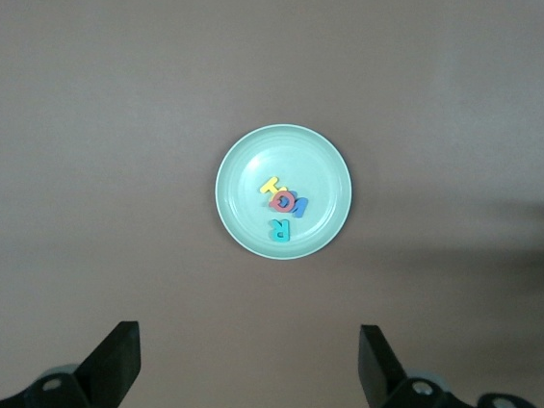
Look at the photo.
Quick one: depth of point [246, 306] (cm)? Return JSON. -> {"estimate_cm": 59.7}
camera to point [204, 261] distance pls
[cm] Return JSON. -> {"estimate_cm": 59.0}
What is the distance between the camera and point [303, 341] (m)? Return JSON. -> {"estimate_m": 0.602}
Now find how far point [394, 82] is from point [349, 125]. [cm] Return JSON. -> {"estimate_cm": 9.0}
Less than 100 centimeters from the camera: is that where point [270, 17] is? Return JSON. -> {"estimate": true}
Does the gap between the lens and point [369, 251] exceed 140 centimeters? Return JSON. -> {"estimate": false}
